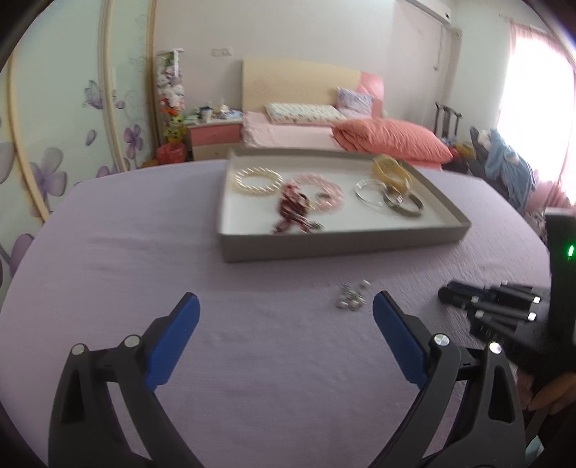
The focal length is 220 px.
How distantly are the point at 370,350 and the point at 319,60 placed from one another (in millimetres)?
2356

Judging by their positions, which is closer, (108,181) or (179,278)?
(179,278)

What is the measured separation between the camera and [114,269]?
6.97 inches

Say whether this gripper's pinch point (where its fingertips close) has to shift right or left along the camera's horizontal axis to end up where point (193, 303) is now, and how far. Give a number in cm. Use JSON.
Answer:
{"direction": "left", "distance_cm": 4.6}

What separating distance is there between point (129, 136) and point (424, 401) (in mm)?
1853

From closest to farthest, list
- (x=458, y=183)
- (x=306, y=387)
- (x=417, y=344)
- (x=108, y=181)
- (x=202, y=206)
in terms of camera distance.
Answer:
1. (x=417, y=344)
2. (x=306, y=387)
3. (x=202, y=206)
4. (x=108, y=181)
5. (x=458, y=183)

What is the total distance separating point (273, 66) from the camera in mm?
1586

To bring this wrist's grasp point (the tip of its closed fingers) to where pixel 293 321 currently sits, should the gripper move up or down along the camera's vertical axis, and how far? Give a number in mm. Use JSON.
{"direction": "down", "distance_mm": 33}

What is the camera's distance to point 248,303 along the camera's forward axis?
0.172m

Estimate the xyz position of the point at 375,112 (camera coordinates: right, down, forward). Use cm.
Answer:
(95.5, -133.3, 200.0)

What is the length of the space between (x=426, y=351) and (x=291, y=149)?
1.117 ft

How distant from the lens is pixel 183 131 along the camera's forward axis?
165.5 centimetres

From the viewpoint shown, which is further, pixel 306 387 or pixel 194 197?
pixel 194 197

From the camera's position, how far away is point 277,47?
1.499 metres

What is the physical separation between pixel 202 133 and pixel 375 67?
1.931 metres

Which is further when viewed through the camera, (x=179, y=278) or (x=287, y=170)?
(x=287, y=170)

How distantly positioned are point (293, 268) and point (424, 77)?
3.121 metres

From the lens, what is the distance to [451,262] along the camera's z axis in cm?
22.2

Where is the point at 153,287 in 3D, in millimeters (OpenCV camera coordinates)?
(-121, 47, 171)

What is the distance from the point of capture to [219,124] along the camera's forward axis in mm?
1607

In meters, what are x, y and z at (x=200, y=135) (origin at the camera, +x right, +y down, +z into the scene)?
(-0.734, -0.842, 1.632)

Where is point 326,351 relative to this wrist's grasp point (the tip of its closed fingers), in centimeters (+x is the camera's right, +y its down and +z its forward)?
(2.9, 5.1, 1.6)

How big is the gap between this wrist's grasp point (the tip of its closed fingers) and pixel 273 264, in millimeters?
75

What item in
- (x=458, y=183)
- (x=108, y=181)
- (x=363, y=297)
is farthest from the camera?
(x=458, y=183)

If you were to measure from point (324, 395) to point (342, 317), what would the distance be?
0.066 m

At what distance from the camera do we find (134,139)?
130.1 cm

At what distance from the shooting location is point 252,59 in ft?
4.956
